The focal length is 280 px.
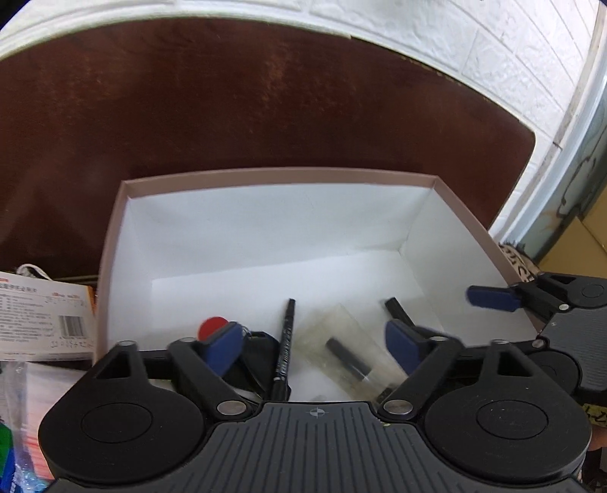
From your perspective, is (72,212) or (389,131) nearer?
(72,212)

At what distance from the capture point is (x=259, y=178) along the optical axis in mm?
214

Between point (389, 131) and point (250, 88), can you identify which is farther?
point (389, 131)

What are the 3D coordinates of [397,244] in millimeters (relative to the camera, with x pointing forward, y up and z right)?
(348, 16, 104)

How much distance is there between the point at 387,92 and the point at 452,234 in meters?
0.16

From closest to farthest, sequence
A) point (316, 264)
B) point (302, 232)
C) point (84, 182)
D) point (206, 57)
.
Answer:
point (206, 57) < point (84, 182) < point (302, 232) < point (316, 264)

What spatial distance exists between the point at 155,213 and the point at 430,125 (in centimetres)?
26.4

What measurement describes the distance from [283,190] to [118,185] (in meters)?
0.14

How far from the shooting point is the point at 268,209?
240mm

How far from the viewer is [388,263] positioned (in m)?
0.34

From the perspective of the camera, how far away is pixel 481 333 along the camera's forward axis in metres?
0.24

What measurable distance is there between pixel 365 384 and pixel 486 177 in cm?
31.4

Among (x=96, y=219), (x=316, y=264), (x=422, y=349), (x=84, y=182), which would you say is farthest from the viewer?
(x=316, y=264)

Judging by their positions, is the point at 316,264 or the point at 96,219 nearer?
the point at 96,219

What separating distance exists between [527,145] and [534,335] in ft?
0.99

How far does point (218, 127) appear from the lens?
182 millimetres

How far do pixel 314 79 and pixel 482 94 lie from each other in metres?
0.20

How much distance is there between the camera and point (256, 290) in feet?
0.91

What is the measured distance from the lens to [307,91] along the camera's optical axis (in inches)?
7.30

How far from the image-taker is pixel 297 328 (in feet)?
0.86

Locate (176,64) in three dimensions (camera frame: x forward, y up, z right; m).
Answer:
(0.137, 0.126, -0.090)

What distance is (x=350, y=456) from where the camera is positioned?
0.150ft

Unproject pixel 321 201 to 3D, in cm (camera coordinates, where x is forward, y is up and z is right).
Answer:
(25.5, 5.1, 0.6)
